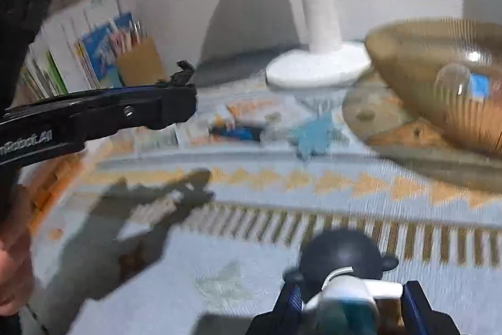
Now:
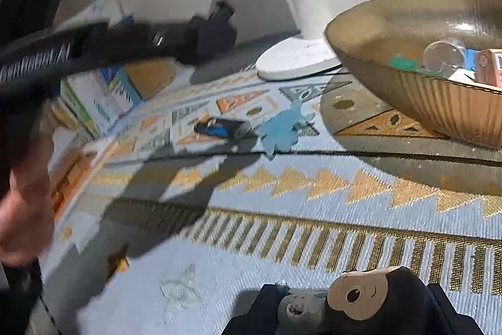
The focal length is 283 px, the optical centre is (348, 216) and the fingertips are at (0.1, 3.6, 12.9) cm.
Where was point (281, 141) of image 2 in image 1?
[317, 145]
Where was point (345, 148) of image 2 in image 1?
[378, 153]
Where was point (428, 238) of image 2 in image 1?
[468, 229]
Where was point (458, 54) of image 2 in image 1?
[465, 78]
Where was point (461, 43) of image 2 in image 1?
[467, 68]
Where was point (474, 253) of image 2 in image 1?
out of view
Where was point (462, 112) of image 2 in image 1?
[483, 127]
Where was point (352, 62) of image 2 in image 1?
[390, 76]
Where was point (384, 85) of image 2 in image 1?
[420, 99]
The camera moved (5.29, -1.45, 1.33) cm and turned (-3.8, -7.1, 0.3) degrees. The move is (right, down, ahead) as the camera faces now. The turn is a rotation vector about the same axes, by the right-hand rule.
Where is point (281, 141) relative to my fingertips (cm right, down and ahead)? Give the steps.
In image 1: (317, 145)
Lens distortion: small
Corrected for the turn = (317, 145) rotated by (3.8, 7.1, -0.3) degrees = (352, 125)
Parallax in x = 352 - 281 = 71 px
Pixels from centre = 352 - 348 = 4 px
Depth = (focal length * move right - pixels from centre * move ahead) / parallax = (283 * 5.29 - 4 * 1.33) / 71 = (1497.07 - 5.32) / 71 = 1491.75 / 71 = 21.0 cm
Right of the camera ~ -5.2 cm
Down from the camera ~ -5.8 cm
Offset = (right, down, depth) - fingertips = (-5.2, -5.8, 21.0) - (0.1, 3.6, 12.9) = (-5.3, -9.4, 8.1) cm
Between the fingers? no
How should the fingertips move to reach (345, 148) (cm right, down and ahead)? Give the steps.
In image 1: (378, 153)
Lens distortion: small
Corrected for the turn = (378, 153) rotated by (3.8, 7.1, -0.3) degrees = (415, 131)
Parallax in x = 415 - 345 = 70 px
Pixels from centre = 415 - 348 = 67 px
Depth = (focal length * move right - pixels from centre * move ahead) / parallax = (283 * 5.29 - 67 * 1.33) / 70 = (1497.07 - 89.11) / 70 = 1407.96 / 70 = 20.1 cm
Right of the camera = (x - centre x) * depth / focal length = (345 - 348) * 20.1 / 283 = -0.2 cm
Down from the camera = (y - centre y) * depth / focal length = (148 - 216) * 20.1 / 283 = -4.8 cm
Offset = (right, down, depth) - fingertips = (-0.2, -4.8, 20.1) - (0.1, 3.6, 12.9) = (-0.3, -8.4, 7.2) cm
Between the fingers? no
